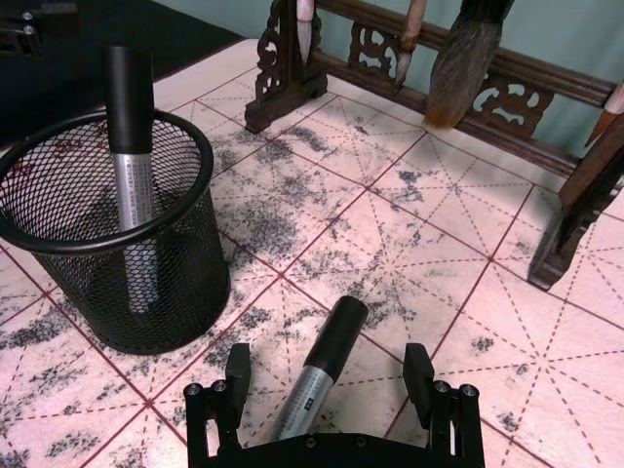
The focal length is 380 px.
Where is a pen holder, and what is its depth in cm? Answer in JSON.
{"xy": [166, 283], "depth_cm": 17.1}
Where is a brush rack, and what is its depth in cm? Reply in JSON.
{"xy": [292, 58], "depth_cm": 32.0}
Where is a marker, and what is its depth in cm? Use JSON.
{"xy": [319, 373], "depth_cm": 18.8}
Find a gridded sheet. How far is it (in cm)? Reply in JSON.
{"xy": [439, 244], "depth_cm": 26.2}
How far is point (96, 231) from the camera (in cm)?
22.5
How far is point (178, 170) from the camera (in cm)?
20.5
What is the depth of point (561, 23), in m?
0.286
